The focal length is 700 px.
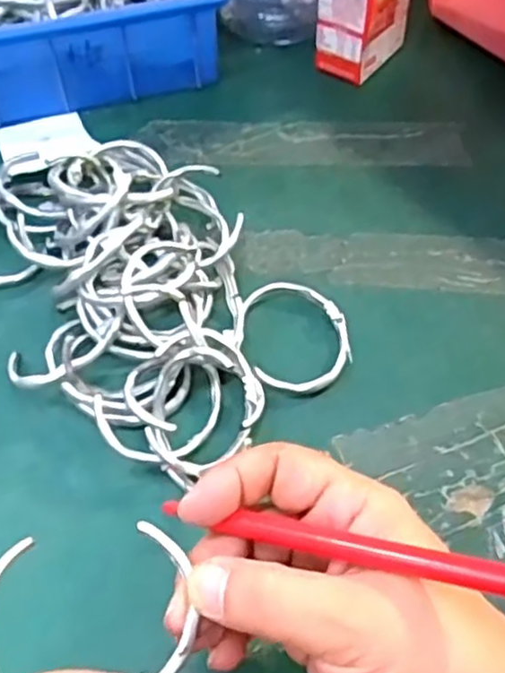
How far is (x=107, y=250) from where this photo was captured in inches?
14.21

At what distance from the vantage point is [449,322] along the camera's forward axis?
37.7 centimetres

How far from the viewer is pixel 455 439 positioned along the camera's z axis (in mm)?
342

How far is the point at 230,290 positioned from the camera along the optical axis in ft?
1.26

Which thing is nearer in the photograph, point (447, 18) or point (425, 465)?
point (425, 465)

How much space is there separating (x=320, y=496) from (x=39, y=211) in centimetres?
25.3

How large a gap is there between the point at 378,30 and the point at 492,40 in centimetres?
8.9

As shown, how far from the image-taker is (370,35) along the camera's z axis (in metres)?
0.48

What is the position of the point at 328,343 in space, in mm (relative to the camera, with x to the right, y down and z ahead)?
(41, 4, 370)

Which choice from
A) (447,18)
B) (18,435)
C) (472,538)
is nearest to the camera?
(472,538)

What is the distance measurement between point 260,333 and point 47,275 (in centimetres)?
12.7

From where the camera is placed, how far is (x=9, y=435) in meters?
0.35

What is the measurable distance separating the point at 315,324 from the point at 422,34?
11.43 inches

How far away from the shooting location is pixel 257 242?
0.42 meters

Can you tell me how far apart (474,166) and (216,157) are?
0.556ft

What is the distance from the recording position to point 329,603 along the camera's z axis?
0.21m

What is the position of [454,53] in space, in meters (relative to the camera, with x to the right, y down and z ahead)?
(0.153, -0.215, 0.516)

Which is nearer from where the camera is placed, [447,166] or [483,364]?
[483,364]

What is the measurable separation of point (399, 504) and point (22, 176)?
1.024ft

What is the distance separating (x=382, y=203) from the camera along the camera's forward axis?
1.419 feet

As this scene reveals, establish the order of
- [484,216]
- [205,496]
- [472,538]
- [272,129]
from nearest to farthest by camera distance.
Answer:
[205,496] < [472,538] < [484,216] < [272,129]

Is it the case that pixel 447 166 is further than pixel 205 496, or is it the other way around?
pixel 447 166

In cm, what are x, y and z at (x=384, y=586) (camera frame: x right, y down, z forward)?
(4.0, 7.6, 21.4)
